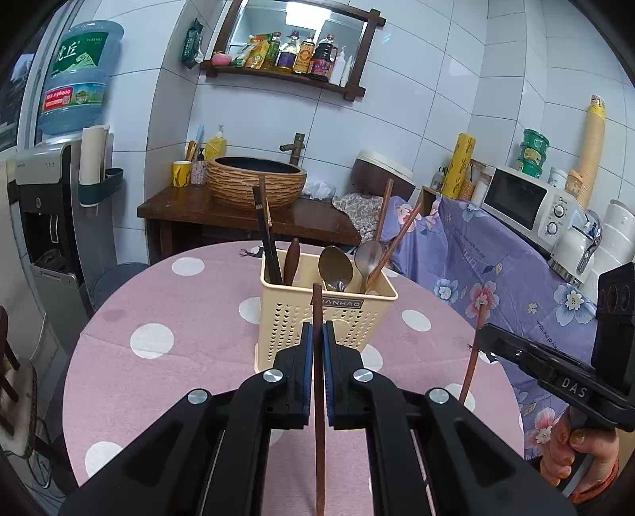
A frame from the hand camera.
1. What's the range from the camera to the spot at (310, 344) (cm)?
10.2 centimetres
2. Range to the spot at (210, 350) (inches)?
11.9 inches
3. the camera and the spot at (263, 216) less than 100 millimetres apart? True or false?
False
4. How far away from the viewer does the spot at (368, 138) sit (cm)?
108.3 centimetres
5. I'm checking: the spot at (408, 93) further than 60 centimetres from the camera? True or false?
True
